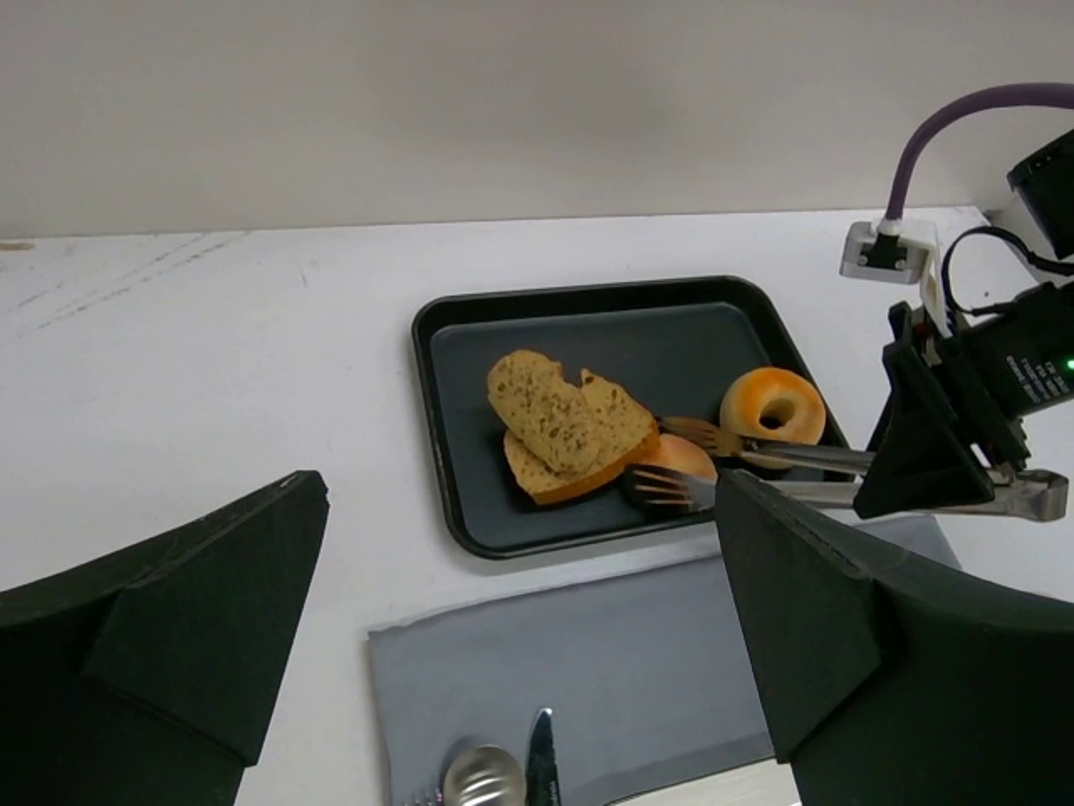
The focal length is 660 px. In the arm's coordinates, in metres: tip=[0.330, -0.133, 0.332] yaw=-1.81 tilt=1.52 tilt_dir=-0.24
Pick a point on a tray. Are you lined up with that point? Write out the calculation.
Tray: at (440, 454)
Going straight down, the gripper lands at: (453, 736)
Offset right in the image ≈ -0.025 m
Offset up in the image ≈ 0.191 m
Image right, in the arm's axes = (cos(yaw), sin(yaw)) = (cos(-1.81), sin(-1.81)) = (-0.237, -0.972)
Image up, in the arm's axes = (-sin(yaw), cos(yaw)) = (0.972, -0.237)
Move = offset right × image right + offset up × image up = -0.025 × (-0.237, -0.972) + 0.191 × (0.972, -0.237) = (0.192, -0.021) m
Goal = tip + move = (0.330, -0.133) + (0.192, -0.021) = (0.522, -0.154) m
Distance to move = √(0.192² + (-0.021)²) = 0.193 m
Lined up (within 0.02 m)? 0.193 ≥ 0.02, so no
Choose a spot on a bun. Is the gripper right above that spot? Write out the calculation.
Bun: at (677, 457)
Going straight down, the gripper lands at: (453, 736)
Offset right in the image ≈ 0.154 m
Offset up in the image ≈ 0.193 m
Image right, in the arm's axes = (cos(yaw), sin(yaw)) = (cos(-1.81), sin(-1.81)) = (-0.237, -0.972)
Image up, in the arm's axes = (-sin(yaw), cos(yaw)) = (0.972, -0.237)
Move = offset right × image right + offset up × image up = 0.154 × (-0.237, -0.972) + 0.193 × (0.972, -0.237) = (0.151, -0.195) m
Goal = tip + move = (0.330, -0.133) + (0.151, -0.195) = (0.481, -0.328) m
Distance to move = √(0.151² + (-0.195)²) = 0.247 m
Lined up (within 0.02 m)? 0.247 ≥ 0.02, so no
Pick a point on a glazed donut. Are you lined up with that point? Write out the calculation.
Glazed donut: at (772, 403)
Going straight down, the gripper lands at: (453, 736)
Offset right in the image ≈ 0.245 m
Offset up in the image ≈ 0.255 m
Image right, in the arm's axes = (cos(yaw), sin(yaw)) = (cos(-1.81), sin(-1.81)) = (-0.237, -0.972)
Image up, in the arm's axes = (-sin(yaw), cos(yaw)) = (0.972, -0.237)
Move = offset right × image right + offset up × image up = 0.245 × (-0.237, -0.972) + 0.255 × (0.972, -0.237) = (0.190, -0.299) m
Goal = tip + move = (0.330, -0.133) + (0.190, -0.299) = (0.520, -0.432) m
Distance to move = √(0.190² + (-0.299)²) = 0.354 m
Lined up (within 0.02 m)? 0.354 ≥ 0.02, so no
